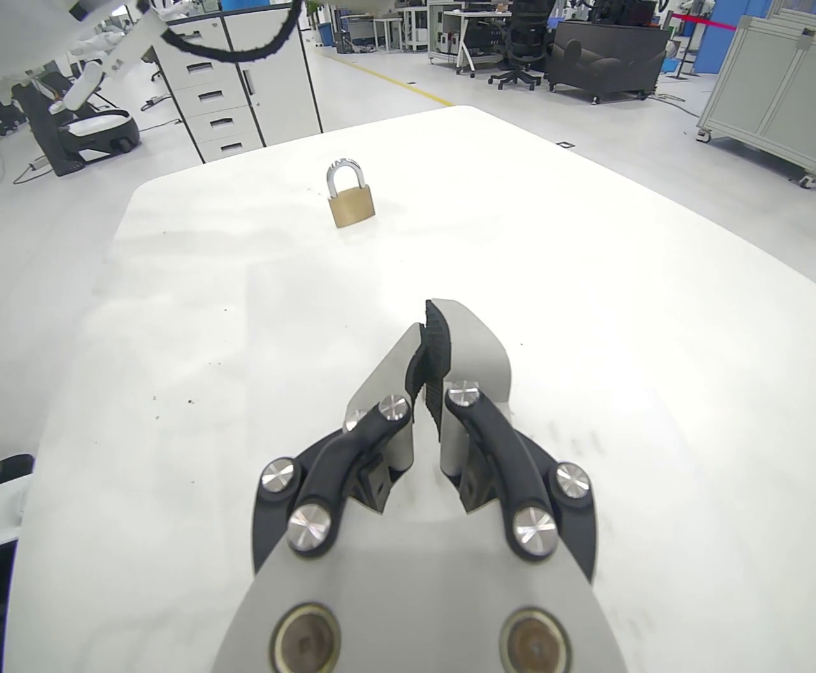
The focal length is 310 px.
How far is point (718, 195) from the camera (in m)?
1.652
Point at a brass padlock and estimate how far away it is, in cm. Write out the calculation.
Position in the image: (352, 206)
Edges: (330, 197), (366, 185)
Size in pixels = sqrt((366 - 330)^2 + (197 - 185)^2) = 38 px
Real size: about 4.0 cm
Depth = focal length * real size / size in pixels = 310 * 4.0 / 38 = 32.6 cm
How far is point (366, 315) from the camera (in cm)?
23.2
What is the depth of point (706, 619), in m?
0.100
